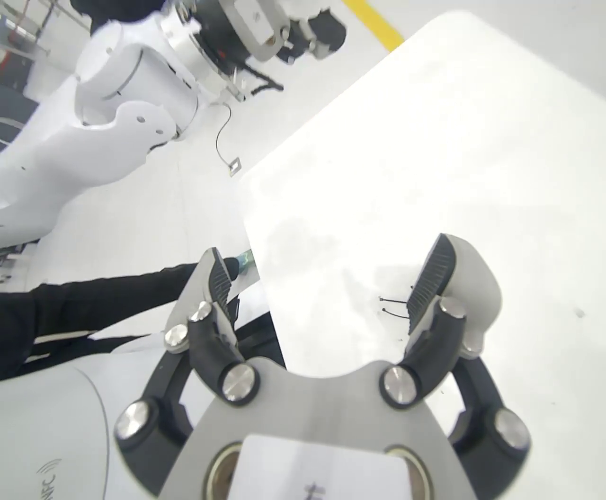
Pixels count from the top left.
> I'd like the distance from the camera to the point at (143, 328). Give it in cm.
162.3 cm
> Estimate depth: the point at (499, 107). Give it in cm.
32.1 cm
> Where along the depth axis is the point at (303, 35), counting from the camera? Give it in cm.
23.8 cm
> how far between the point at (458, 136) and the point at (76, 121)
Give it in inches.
19.5 in
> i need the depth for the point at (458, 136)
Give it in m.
0.338 m
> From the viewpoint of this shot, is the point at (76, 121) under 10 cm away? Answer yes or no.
No
